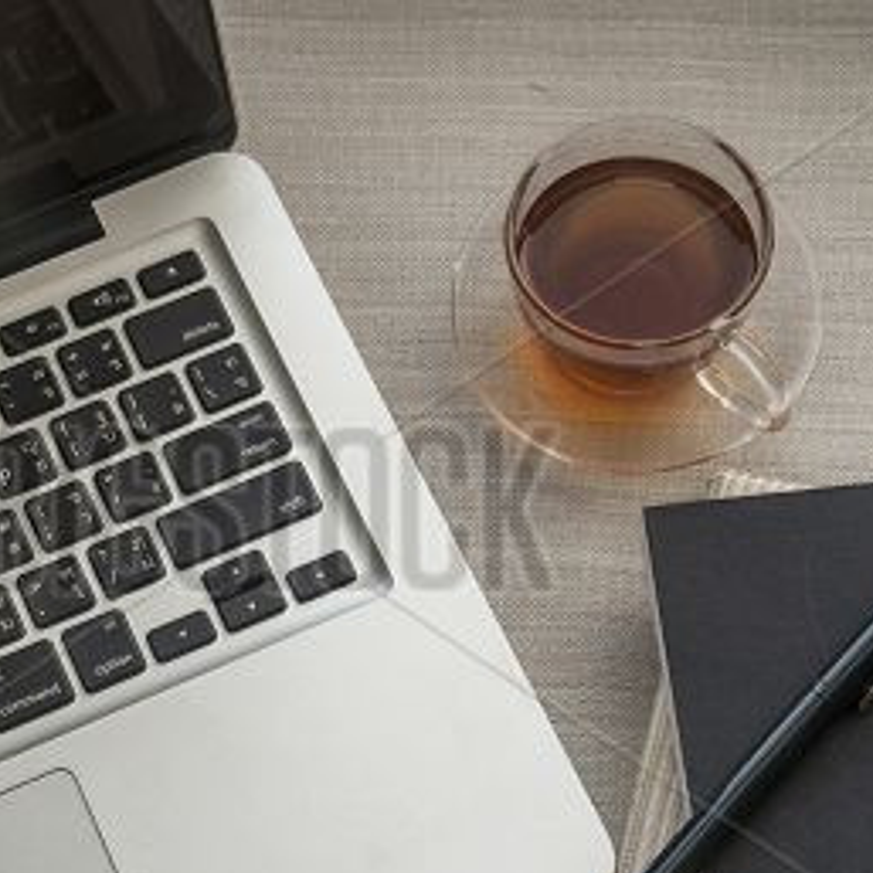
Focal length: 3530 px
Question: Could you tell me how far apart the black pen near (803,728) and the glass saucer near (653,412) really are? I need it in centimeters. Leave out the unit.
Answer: 10.3

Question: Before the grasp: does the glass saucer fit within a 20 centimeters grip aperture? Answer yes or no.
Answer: yes

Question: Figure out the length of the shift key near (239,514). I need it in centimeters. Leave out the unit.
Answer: 3.9

